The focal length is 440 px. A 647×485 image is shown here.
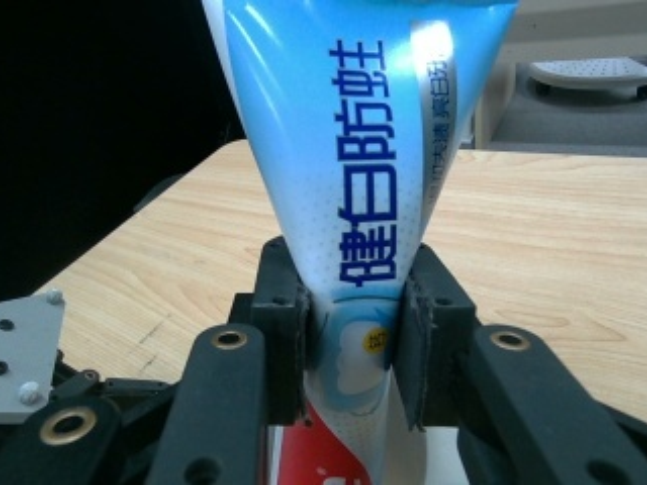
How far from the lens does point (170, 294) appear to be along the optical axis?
13.07 inches

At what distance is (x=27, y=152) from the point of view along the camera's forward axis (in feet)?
3.781

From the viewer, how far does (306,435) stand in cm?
9.4

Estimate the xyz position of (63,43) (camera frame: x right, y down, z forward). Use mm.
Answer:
(-708, -543, 1158)

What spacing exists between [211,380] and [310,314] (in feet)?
0.091

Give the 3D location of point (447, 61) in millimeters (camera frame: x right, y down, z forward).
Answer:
(21, -30, 74)

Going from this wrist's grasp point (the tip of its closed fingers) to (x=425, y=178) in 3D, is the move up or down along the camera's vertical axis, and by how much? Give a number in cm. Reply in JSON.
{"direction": "up", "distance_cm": 1.8}

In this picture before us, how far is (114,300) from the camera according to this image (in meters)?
0.341

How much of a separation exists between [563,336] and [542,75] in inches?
73.24

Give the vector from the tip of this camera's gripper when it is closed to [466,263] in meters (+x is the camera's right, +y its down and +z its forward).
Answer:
(0.090, 0.008, 0.181)

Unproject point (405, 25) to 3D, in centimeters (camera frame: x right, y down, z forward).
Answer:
(1.3, -3.6, 7.3)

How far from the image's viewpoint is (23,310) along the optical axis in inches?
5.74

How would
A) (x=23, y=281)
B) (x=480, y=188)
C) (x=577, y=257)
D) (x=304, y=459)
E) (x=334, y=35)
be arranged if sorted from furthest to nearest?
(x=23, y=281) → (x=480, y=188) → (x=577, y=257) → (x=304, y=459) → (x=334, y=35)

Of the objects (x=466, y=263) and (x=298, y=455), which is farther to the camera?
(x=466, y=263)

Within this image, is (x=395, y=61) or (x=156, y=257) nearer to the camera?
(x=395, y=61)

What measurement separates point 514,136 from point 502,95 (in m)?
0.204

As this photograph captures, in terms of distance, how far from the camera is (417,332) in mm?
78

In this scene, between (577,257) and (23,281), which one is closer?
(577,257)

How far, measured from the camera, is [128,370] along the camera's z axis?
0.910 feet

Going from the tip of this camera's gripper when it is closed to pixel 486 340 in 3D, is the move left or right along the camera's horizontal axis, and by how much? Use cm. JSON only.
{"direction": "right", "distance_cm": 2.2}

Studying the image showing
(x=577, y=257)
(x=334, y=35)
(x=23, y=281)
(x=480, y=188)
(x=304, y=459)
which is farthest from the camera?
(x=23, y=281)

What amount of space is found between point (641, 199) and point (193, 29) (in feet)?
4.924

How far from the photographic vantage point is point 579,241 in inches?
11.41

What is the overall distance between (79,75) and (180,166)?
511 millimetres

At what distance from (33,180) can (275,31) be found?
1384 mm

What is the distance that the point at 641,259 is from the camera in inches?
10.53

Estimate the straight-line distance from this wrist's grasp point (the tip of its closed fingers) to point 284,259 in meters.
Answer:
0.025
